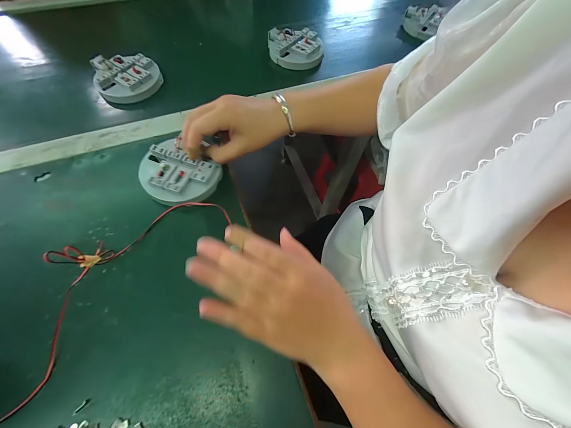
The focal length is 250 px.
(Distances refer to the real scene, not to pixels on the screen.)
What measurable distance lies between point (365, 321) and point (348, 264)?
0.076m

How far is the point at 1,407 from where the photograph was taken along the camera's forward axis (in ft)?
0.725

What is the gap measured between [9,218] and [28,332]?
15.0 cm

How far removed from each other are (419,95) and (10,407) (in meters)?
0.498

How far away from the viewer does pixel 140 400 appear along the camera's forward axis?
9.01 inches

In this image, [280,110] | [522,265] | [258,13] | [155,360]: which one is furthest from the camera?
[258,13]

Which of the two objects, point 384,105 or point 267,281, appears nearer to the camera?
point 267,281

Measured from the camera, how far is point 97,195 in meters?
0.323

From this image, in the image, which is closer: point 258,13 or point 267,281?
point 267,281

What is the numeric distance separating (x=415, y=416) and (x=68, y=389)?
1.013 ft

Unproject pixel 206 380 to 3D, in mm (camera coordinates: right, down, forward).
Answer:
(-77, 162, 240)

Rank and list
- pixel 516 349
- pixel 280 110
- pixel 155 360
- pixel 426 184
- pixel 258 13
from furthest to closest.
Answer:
pixel 258 13 → pixel 280 110 → pixel 155 360 → pixel 426 184 → pixel 516 349

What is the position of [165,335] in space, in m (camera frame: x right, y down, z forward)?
(-0.126, 0.127, 0.257)

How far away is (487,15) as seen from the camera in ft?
0.604

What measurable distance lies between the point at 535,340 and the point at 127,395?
1.048 ft

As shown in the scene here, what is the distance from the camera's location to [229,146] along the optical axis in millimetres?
312

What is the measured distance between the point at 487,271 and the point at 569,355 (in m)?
0.057

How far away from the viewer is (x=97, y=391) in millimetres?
230

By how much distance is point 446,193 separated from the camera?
0.650ft

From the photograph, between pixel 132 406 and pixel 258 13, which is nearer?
pixel 132 406

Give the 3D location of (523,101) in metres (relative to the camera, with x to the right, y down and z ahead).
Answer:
(0.165, -0.078, 0.170)

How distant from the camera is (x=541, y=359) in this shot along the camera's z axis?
0.451 ft

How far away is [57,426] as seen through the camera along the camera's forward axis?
0.216 meters
